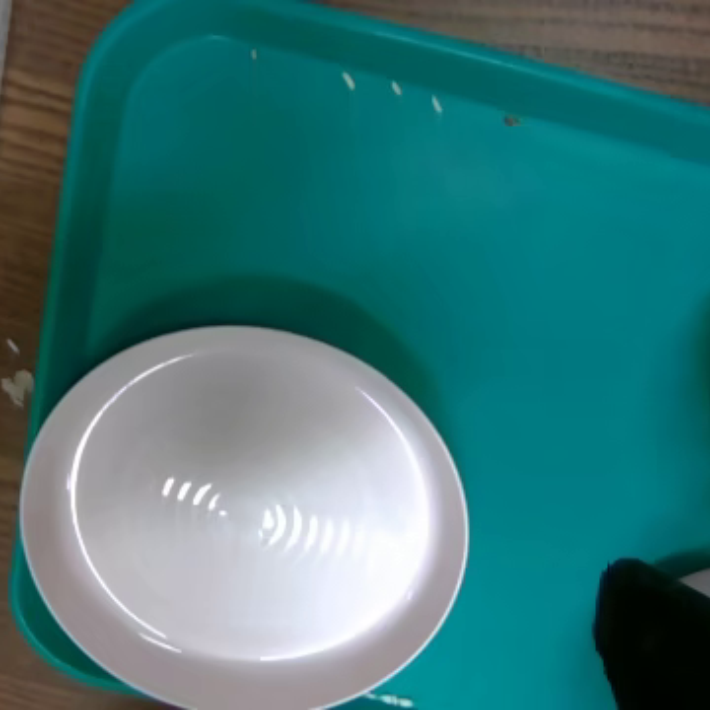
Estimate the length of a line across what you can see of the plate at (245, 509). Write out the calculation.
Actual size: about 18.8 cm
Edges: (20, 518), (466, 518)
Size in pixels = 466 - 20 = 446 px
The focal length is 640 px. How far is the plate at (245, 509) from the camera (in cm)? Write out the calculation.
Distance = focal length * actual size / size in pixels = 640 * 18.8 / 446 = 27.0 cm
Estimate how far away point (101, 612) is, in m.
0.30
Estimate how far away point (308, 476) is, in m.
0.28
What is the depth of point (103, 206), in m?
0.25
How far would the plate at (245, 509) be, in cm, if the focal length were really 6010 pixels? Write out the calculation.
Distance = focal length * actual size / size in pixels = 6010 * 18.8 / 446 = 253.3 cm
